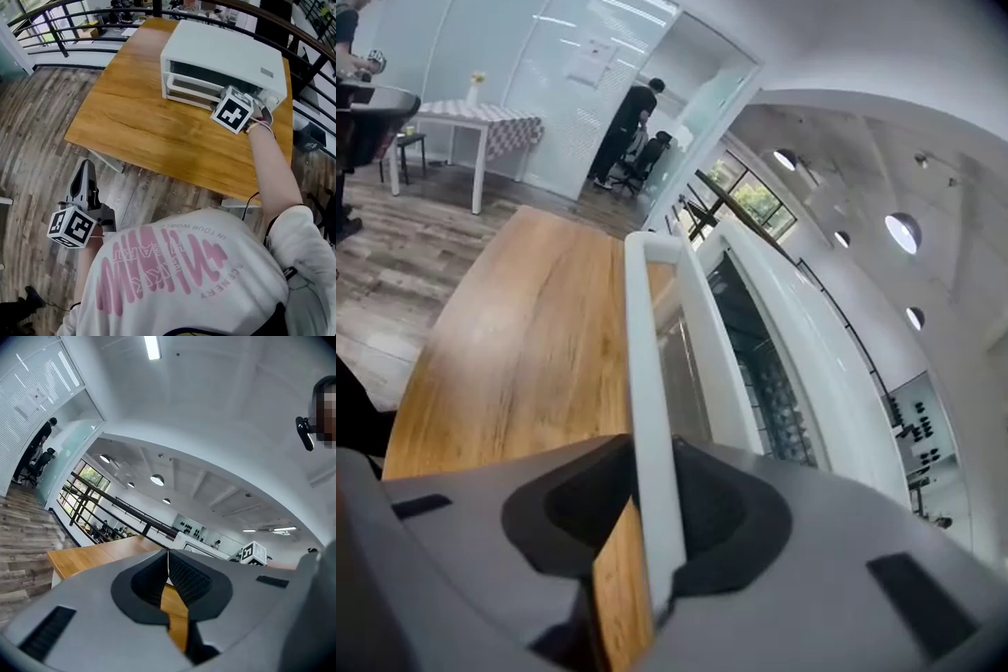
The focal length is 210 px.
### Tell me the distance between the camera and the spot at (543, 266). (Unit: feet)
1.2

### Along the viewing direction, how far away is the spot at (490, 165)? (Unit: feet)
4.7

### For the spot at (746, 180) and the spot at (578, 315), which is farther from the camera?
spot at (746, 180)

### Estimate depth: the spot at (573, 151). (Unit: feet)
5.4

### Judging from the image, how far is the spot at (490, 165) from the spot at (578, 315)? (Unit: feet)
9.3

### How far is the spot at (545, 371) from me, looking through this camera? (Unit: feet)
0.9

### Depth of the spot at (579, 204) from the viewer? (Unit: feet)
6.9

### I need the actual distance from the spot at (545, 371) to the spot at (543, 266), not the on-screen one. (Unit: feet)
0.7

